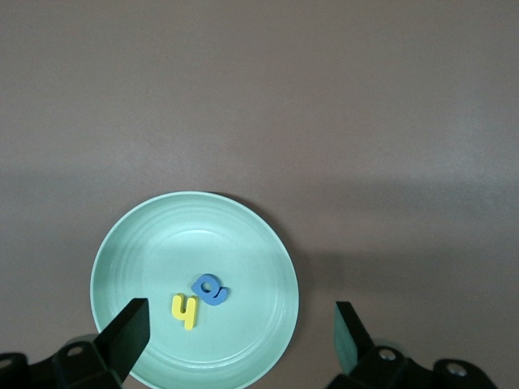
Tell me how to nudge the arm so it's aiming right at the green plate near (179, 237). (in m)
left by 0.072, up by 0.010
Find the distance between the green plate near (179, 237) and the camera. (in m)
0.314
